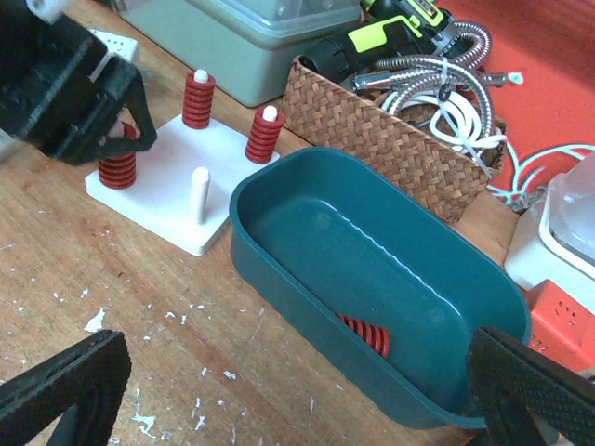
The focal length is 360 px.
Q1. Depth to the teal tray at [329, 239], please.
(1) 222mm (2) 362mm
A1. 2

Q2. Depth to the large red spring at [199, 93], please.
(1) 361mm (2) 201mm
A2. 1

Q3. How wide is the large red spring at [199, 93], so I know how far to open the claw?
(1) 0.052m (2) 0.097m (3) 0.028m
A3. 3

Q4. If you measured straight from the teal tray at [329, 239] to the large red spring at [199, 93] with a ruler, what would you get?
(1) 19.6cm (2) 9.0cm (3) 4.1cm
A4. 1

